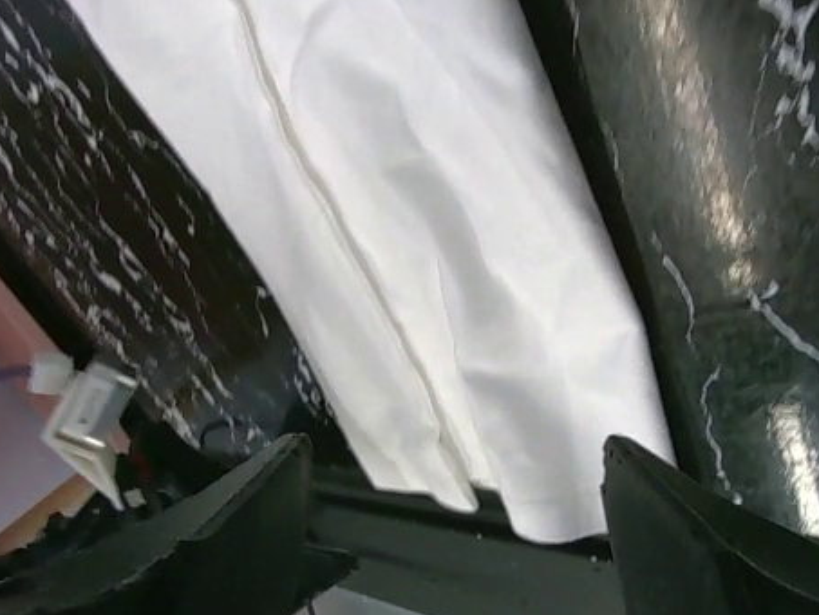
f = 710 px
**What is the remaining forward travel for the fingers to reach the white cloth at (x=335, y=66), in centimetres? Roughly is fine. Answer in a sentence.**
The axial distance from the jaws to the white cloth at (x=335, y=66) is 18cm.

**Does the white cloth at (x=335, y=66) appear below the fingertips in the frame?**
No.

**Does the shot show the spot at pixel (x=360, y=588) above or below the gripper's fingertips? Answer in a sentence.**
In the shot, the spot at pixel (x=360, y=588) is below the gripper's fingertips.

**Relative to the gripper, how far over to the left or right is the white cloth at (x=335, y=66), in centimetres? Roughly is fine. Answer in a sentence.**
The horizontal offset in the image from the tool tip to the white cloth at (x=335, y=66) is 5cm left.

